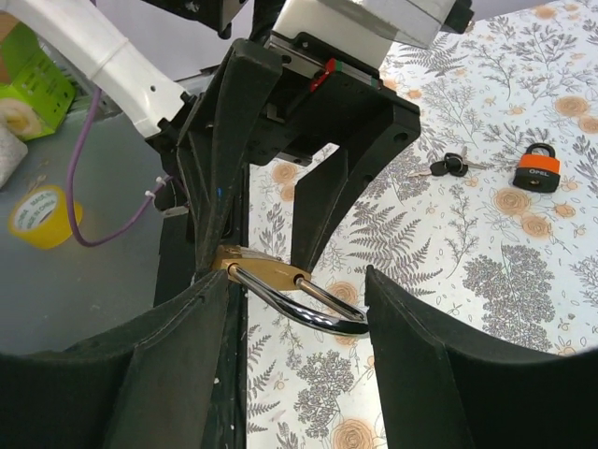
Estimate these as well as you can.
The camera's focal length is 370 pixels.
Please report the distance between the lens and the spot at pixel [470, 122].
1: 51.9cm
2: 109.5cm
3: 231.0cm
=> 1: 51.9cm
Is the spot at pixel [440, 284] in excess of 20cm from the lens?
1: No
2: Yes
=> 2: Yes
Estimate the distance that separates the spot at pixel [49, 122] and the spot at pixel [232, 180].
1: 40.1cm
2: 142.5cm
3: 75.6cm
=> 3: 75.6cm
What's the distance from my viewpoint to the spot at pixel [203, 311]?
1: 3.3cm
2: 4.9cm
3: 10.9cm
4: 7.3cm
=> 3: 10.9cm
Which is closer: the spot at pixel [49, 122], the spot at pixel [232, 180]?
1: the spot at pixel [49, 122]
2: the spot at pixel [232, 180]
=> 2: the spot at pixel [232, 180]
